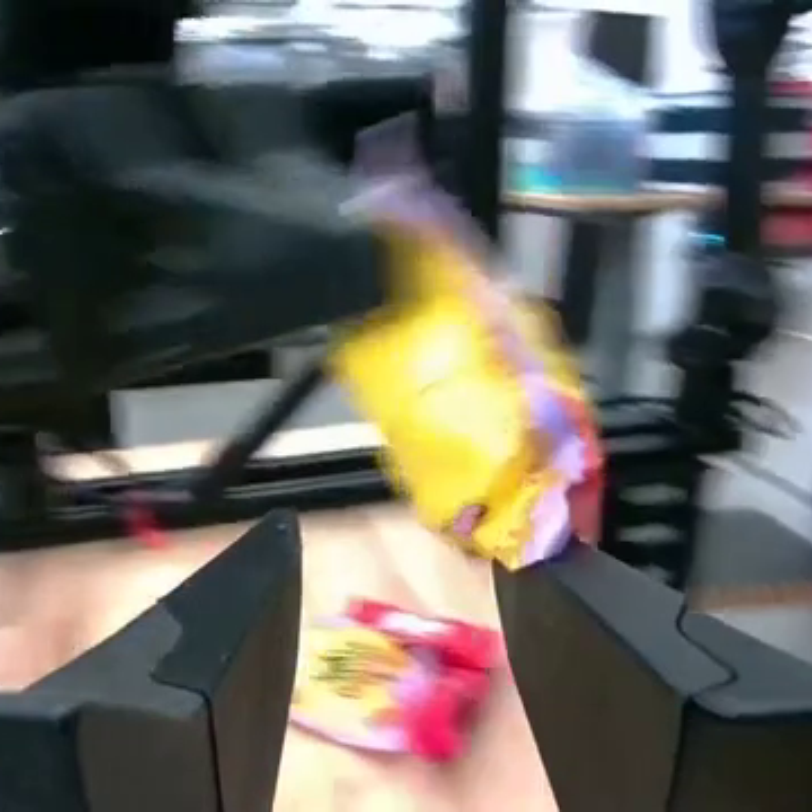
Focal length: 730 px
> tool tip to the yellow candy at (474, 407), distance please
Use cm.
Looks like 2.3 cm.
